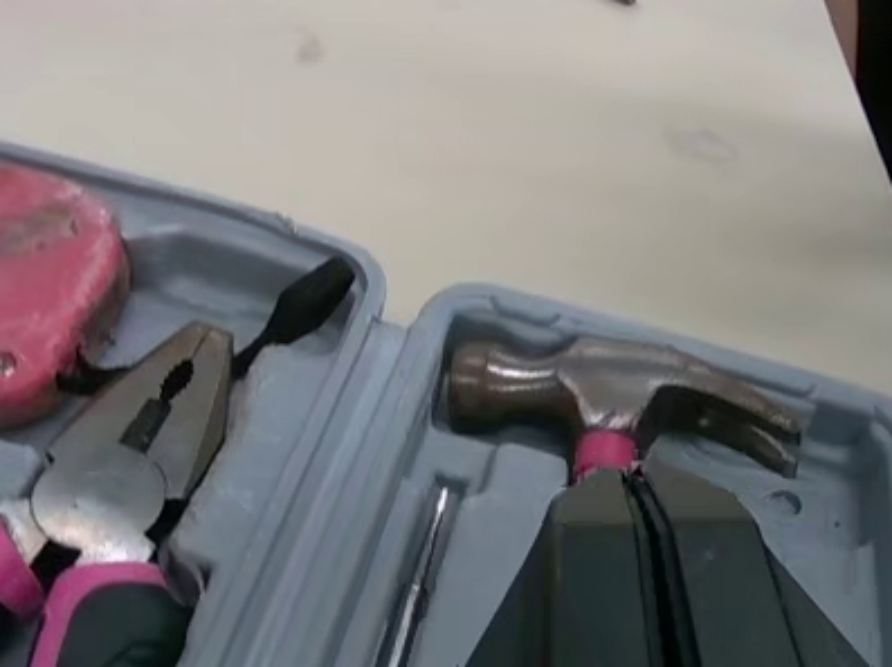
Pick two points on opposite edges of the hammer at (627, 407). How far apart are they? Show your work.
Actual size ≈ 7.0 cm
Endpoints: (450, 414), (776, 402)
Apparent size = √((776 - 450)² + (414 - 402)²) = 326 px
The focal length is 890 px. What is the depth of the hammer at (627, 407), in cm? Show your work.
Depth = focal length · actual size / apparent size = 890 · 7.0 / 326 = 19.1 cm
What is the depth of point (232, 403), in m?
0.176
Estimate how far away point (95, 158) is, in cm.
23.7
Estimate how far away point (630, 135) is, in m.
0.292
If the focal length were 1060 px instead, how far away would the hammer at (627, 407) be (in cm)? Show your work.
Depth = focal length · actual size / apparent size = 1060 · 7.0 / 326 = 22.8 cm
